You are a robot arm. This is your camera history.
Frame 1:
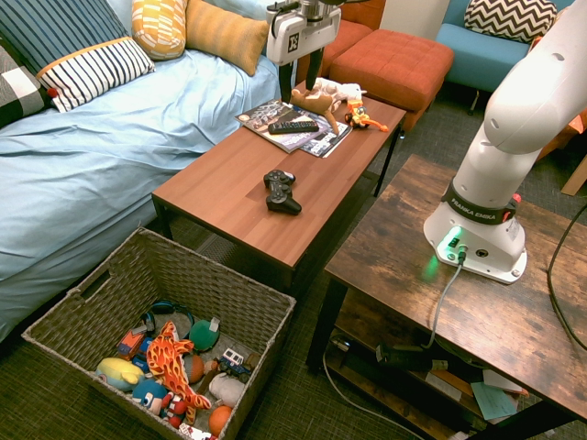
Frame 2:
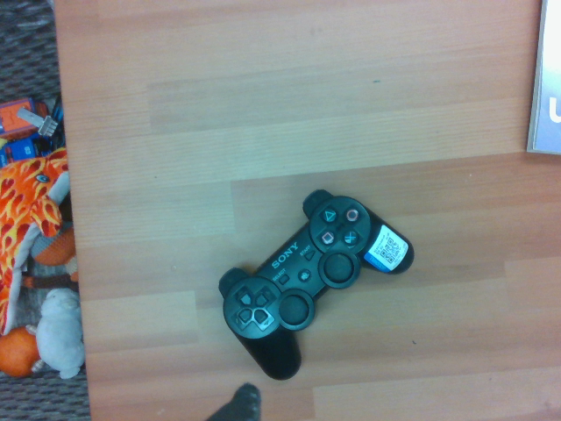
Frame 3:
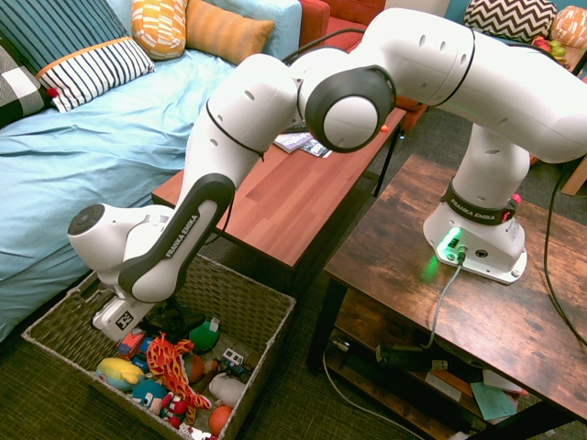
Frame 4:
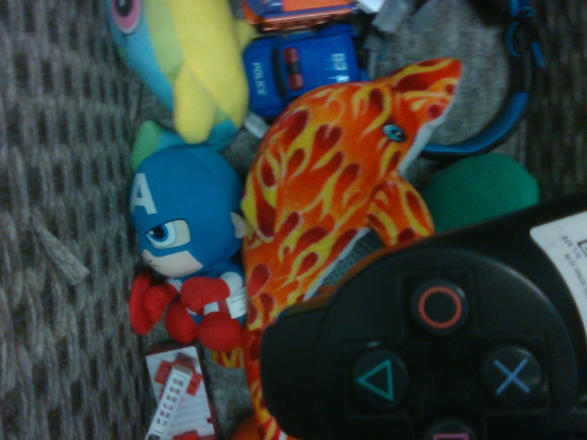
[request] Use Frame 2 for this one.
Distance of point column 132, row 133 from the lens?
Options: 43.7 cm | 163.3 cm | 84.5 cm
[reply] 43.7 cm
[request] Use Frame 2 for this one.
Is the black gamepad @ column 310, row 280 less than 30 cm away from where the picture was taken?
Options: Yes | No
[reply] No
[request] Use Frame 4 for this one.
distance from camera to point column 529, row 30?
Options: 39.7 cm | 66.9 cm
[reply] 39.7 cm
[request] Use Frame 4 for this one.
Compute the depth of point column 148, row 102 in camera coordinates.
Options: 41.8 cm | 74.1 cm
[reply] 41.8 cm
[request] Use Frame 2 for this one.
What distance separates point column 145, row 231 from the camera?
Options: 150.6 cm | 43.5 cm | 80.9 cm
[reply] 43.5 cm
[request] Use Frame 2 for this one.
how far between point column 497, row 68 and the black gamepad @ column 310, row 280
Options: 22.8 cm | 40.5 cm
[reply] 22.8 cm
